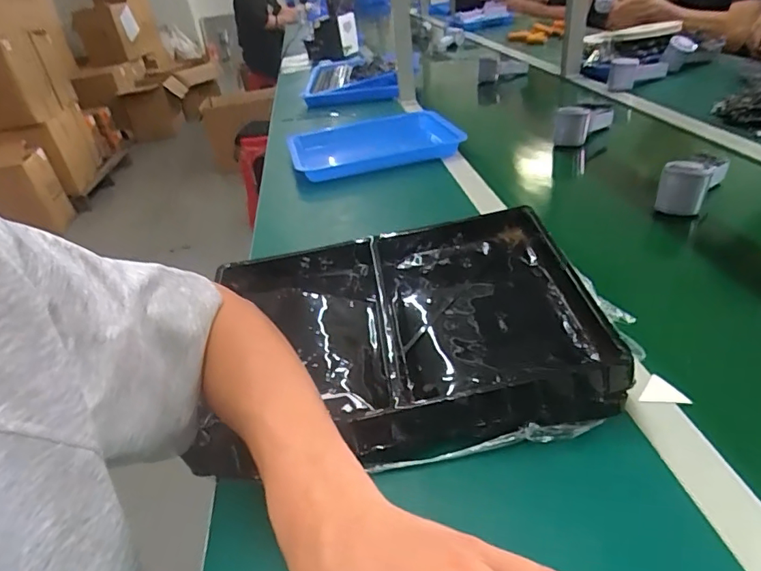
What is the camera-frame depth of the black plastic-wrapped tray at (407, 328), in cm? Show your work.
Opposite edges: (182, 455), (635, 367)
Real size across the view ≈ 45.2 cm
Size in the image = sqrt((635 - 182)^2 + (455 - 367)^2) = 461 px
Focal length ≈ 520 px
Distance = focal length * real size / size in the image = 520 * 45.2 / 461 = 51.0 cm
